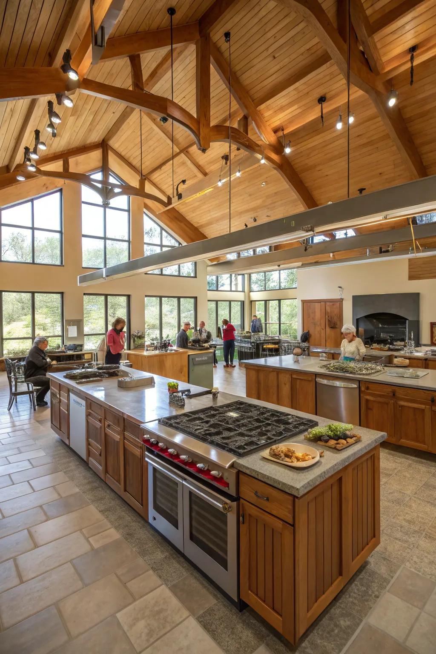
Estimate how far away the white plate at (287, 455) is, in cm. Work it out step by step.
Opposite edges: (268, 448), (318, 461)
True size ≈ 28.8 cm
Size in pixels = √((318 - 268)² + (461 - 448)²) = 52 px
Focal length ≈ 330 px
Distance from the camera = focal length × true size / size in pixels = 330 × 28.8 / 52 = 182.8 cm
